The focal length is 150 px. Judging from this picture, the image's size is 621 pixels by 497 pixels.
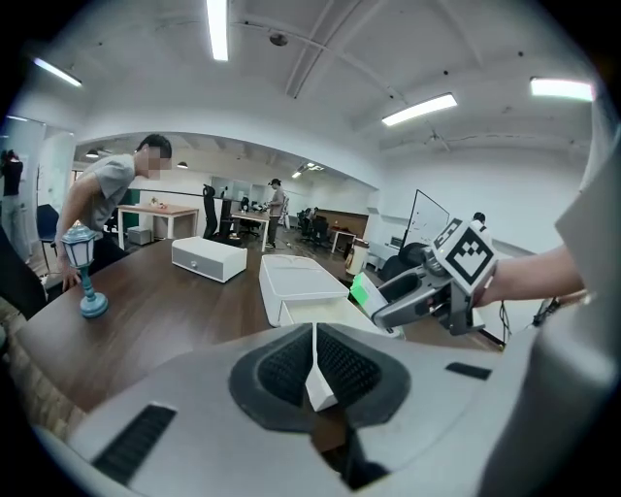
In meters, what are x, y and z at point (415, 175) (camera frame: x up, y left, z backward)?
(1.618, -2.295, -2.622)

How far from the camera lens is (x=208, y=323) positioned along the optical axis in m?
0.25

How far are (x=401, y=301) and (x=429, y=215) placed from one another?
236.6cm

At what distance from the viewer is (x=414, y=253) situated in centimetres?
77.8

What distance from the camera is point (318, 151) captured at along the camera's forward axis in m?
2.67

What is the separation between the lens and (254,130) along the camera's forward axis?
217.0 centimetres

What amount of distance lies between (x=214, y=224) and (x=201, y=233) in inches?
30.30

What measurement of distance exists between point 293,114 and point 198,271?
3.32m

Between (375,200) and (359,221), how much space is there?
2.511 feet

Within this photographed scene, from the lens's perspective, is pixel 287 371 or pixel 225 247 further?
pixel 225 247

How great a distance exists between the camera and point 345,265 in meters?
0.73

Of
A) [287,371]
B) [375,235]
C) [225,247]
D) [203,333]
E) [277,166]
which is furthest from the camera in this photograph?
[277,166]

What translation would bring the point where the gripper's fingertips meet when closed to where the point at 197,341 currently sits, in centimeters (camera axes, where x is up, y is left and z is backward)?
(-11.8, 21.8, -9.2)

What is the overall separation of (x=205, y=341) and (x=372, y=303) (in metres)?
0.30

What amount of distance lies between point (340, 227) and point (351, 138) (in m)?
2.59

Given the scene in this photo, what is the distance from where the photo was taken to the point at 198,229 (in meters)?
2.28

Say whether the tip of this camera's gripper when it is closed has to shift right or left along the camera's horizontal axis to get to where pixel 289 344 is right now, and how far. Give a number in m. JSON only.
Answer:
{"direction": "left", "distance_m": 0.020}

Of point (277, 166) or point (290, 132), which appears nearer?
point (290, 132)

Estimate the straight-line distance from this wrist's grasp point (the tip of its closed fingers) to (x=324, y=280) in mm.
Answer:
308

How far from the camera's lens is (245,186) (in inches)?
168.50

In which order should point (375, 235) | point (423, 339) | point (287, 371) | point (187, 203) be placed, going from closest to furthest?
point (287, 371)
point (423, 339)
point (187, 203)
point (375, 235)

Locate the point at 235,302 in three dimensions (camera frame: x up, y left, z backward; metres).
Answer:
(-0.141, 0.199, -0.344)

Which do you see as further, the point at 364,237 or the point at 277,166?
the point at 277,166

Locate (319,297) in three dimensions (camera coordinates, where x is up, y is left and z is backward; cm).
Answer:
(-11.3, -1.9, -32.6)

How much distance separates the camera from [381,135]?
8.950 ft

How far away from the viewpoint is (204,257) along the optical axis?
39.6 cm

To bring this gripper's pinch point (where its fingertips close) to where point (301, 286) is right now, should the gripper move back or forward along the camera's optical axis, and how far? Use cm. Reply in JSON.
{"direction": "forward", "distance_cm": 23.5}
